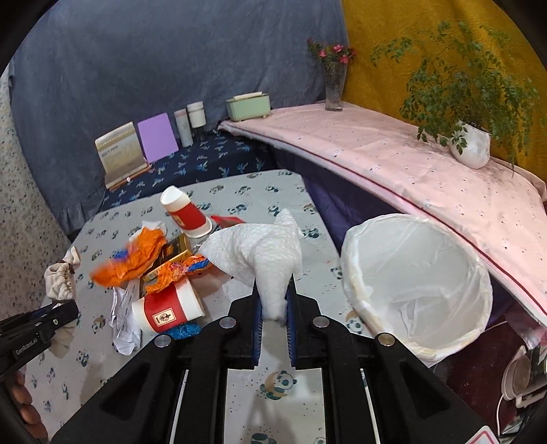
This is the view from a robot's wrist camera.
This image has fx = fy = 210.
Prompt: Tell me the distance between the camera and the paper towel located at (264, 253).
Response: Around 11.8 centimetres.

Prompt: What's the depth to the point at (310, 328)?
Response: Around 7.8 centimetres.

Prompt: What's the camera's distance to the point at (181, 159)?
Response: Around 79.7 centimetres.

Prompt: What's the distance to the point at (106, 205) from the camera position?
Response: Around 59.9 centimetres.

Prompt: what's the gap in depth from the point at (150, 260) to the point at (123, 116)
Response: Around 40.5 centimetres.

